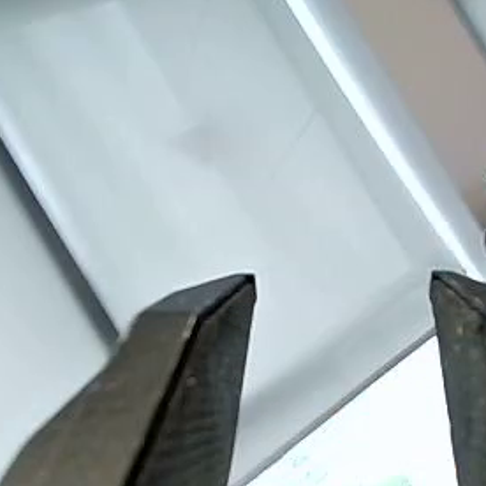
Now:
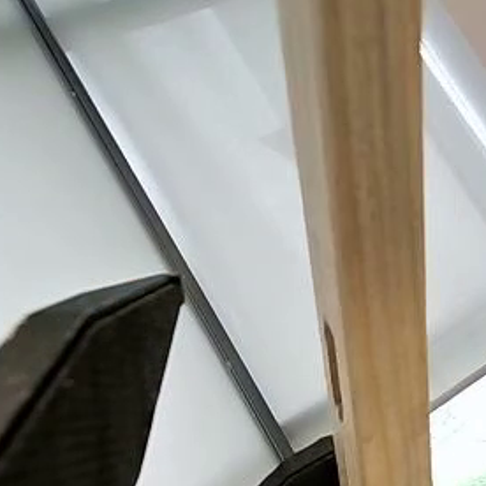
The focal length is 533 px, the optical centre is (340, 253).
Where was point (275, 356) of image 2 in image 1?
hidden
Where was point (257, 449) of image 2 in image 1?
hidden
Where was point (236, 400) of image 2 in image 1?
hidden
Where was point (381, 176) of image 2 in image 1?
moved
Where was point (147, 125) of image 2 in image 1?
[45, 119]
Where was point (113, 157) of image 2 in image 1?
[8, 152]
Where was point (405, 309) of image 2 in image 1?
moved
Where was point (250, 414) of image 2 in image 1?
hidden
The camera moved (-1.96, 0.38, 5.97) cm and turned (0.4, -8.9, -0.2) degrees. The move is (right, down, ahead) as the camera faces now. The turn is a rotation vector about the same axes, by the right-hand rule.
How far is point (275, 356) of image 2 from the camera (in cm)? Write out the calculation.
Match in image 1: hidden, so can't triangulate
Depth ≈ 148.9 cm
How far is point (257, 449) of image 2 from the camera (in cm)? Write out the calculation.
Match in image 1: hidden, so can't triangulate
Depth ≈ 138.5 cm
